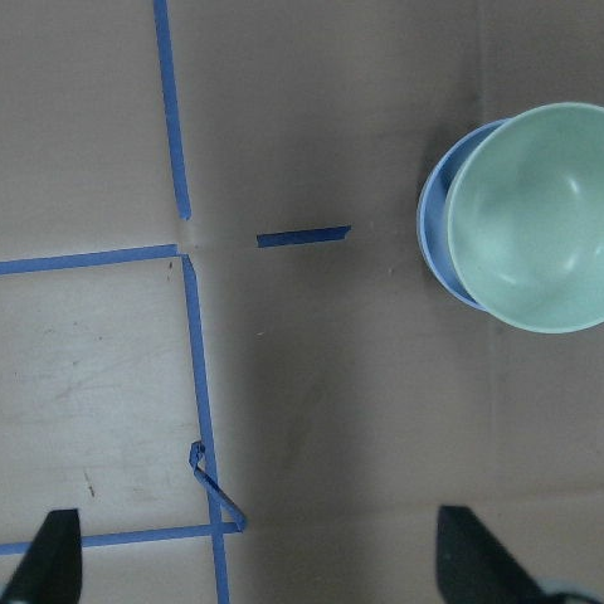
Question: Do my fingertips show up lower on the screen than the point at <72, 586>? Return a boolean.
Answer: False.

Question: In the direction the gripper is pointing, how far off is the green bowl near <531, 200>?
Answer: 29 centimeters from the fingertips.

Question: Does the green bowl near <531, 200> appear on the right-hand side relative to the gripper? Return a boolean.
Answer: true

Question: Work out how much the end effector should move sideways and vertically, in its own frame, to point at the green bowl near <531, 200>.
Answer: You'd move 22 centimeters to the right and 10 centimeters up.

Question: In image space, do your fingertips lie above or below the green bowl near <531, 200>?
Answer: The fingertips appear below the green bowl near <531, 200> in the frame.

